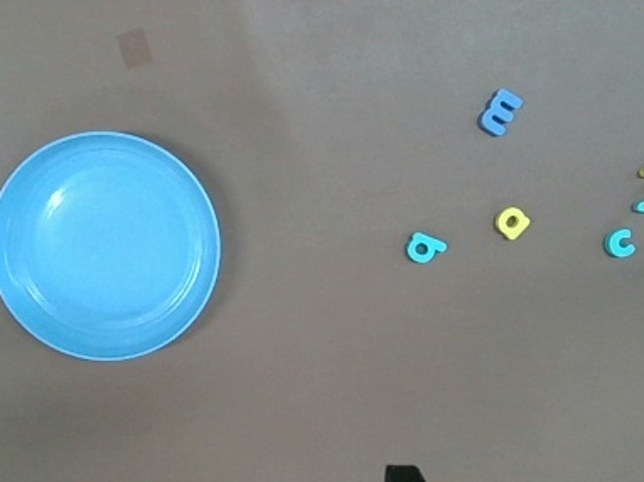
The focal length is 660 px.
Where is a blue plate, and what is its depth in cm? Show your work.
Location: (105, 233)
Opposite edges: (104, 132), (104, 359)
Span in the image = 359 − 132 = 227 px
True span ≈ 19.7 cm
Depth = focal length × true span ÷ span in the image = 660 × 19.7 ÷ 227 = 57.3 cm
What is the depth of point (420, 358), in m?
0.60
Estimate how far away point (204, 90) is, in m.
0.56
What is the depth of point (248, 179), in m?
0.57
